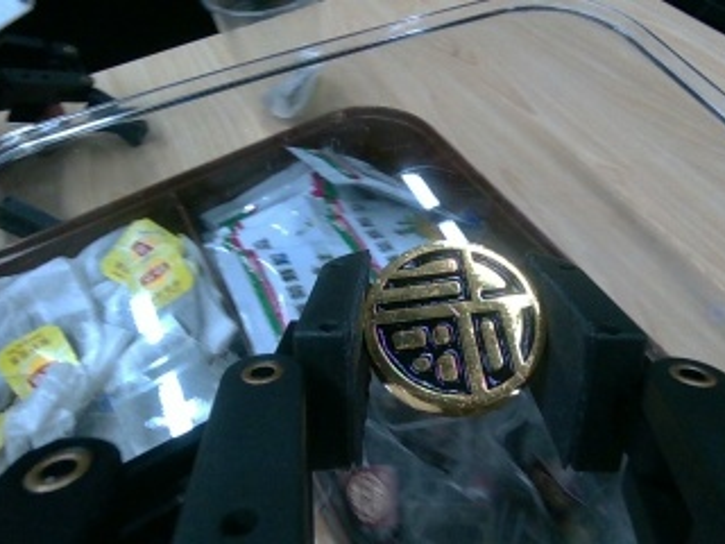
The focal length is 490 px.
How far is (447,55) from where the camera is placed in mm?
393

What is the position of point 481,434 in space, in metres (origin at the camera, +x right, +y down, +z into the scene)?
(0.041, 0.056, 0.168)

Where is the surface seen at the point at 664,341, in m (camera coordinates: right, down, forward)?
(0.153, 0.035, 0.237)

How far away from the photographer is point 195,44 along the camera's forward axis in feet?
1.423

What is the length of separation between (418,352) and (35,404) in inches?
6.54

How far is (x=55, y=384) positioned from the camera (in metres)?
0.190

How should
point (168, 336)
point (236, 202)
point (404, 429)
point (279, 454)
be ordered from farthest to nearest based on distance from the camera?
1. point (236, 202)
2. point (168, 336)
3. point (404, 429)
4. point (279, 454)

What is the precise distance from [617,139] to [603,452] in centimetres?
30.6

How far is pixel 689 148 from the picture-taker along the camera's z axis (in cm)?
31.1

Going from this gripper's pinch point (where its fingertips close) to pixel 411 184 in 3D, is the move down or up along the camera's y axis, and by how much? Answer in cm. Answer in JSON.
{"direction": "up", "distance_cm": 5.4}

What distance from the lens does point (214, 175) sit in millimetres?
250

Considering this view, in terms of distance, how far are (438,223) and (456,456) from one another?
4.73 inches

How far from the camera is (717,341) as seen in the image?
23.4 cm

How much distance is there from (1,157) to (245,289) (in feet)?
0.632

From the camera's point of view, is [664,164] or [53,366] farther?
[664,164]

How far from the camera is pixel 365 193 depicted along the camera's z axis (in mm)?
259

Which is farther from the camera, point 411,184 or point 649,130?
point 649,130

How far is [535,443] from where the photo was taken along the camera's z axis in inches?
6.49

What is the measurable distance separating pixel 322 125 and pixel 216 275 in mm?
97

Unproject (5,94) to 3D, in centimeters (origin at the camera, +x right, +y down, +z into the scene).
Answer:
(-21.1, -10.6, 30.7)

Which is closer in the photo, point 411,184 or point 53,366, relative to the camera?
point 53,366

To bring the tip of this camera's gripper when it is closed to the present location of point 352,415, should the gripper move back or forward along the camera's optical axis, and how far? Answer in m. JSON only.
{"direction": "back", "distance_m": 0.036}

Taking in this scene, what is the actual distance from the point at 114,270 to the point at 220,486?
0.215 m

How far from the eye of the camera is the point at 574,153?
31.8 cm

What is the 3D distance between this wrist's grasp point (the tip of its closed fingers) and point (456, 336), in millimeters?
27

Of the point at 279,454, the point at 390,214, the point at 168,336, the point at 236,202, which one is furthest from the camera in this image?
the point at 236,202

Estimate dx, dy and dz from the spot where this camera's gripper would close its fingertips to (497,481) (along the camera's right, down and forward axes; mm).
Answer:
(27, 61, 45)
